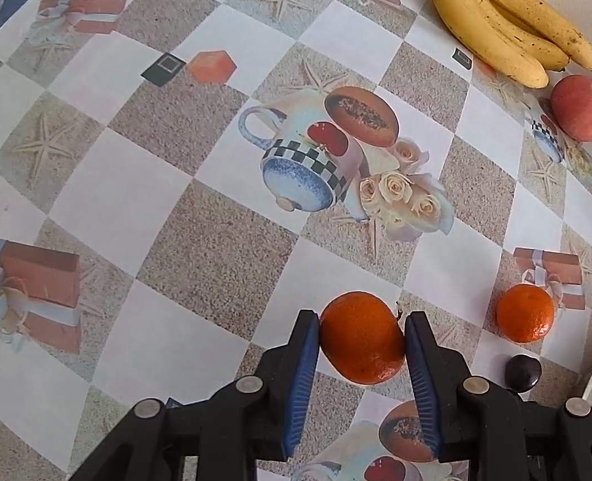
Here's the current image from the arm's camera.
The distance from the camera to point (322, 31) is 0.216 meters.
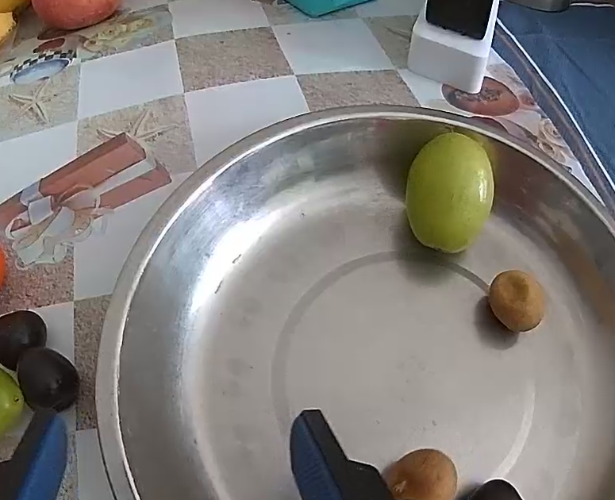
The distance from the camera to point (539, 51) is 0.310 meters.
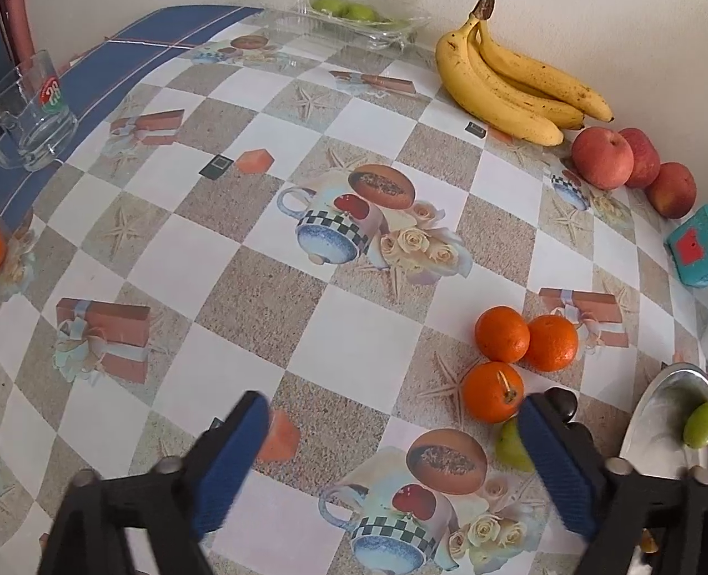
The distance from the camera to point (576, 391) is 0.201 meters.
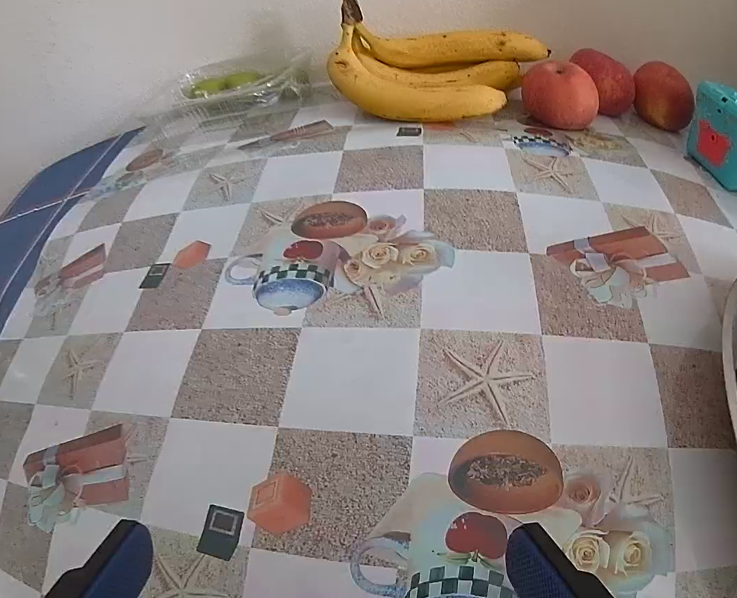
The distance from the camera to point (490, 589) is 0.137 meters.
